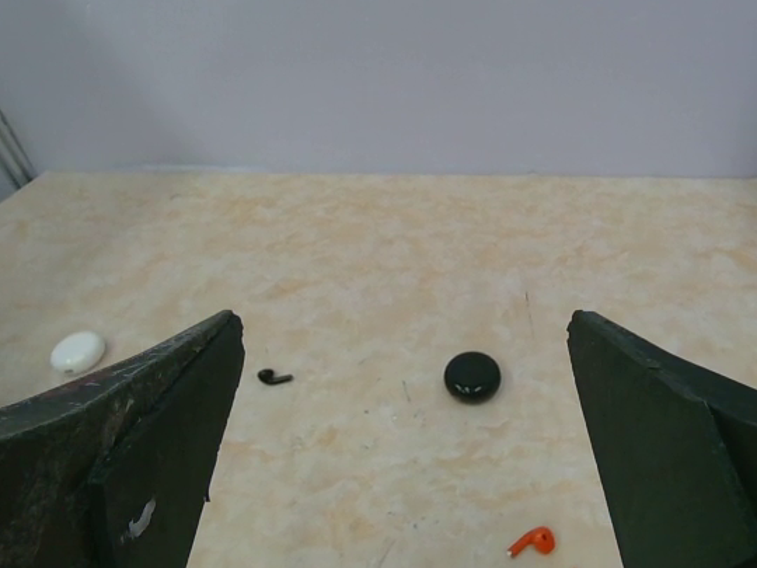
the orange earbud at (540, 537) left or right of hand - Right
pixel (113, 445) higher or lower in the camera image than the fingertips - Lower
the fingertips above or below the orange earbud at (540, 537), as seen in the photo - Above
